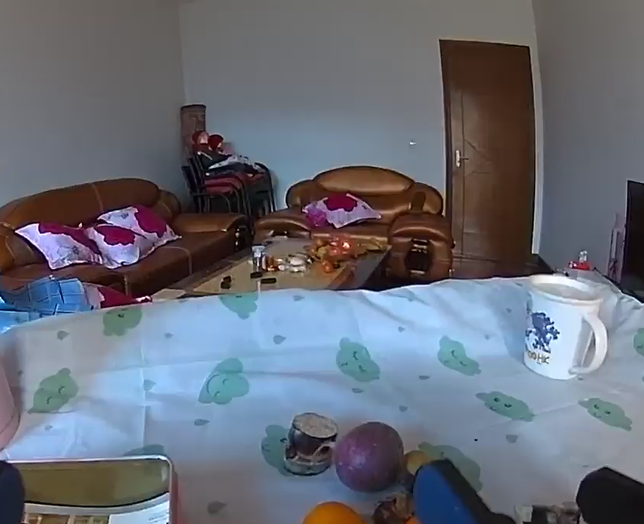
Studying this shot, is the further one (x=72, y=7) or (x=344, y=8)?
(x=344, y=8)

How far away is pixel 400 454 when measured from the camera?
0.298 meters

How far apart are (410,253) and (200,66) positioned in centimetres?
293.6

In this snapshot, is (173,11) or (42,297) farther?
(173,11)

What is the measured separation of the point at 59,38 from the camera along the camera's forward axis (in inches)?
112.06

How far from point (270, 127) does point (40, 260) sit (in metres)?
2.850

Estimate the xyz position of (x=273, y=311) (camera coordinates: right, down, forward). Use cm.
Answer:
(-5.4, 5.4, 52.2)

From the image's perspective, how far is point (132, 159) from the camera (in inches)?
149.81

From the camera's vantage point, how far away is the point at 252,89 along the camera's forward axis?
447.1 centimetres

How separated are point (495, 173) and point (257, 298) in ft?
13.695

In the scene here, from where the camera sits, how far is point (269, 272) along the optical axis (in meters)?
2.089

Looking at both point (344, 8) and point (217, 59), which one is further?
point (217, 59)

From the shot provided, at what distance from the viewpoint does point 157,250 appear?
9.332 feet

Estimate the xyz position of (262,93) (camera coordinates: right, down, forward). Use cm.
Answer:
(-52.6, -167.4, 446.4)

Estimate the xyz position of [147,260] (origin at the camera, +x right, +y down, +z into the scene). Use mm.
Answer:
(-1008, -24, 2625)

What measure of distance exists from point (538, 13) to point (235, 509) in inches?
186.69

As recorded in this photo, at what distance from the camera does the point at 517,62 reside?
3961 mm

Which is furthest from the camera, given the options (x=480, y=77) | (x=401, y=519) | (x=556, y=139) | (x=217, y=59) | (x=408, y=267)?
(x=217, y=59)

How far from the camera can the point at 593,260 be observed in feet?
10.024

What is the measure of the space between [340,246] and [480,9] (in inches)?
126.57

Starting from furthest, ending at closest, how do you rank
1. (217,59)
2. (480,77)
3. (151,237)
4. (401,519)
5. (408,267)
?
1. (217,59)
2. (480,77)
3. (408,267)
4. (151,237)
5. (401,519)

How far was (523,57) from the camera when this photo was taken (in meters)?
3.934

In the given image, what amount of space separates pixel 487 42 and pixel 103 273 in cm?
390.4
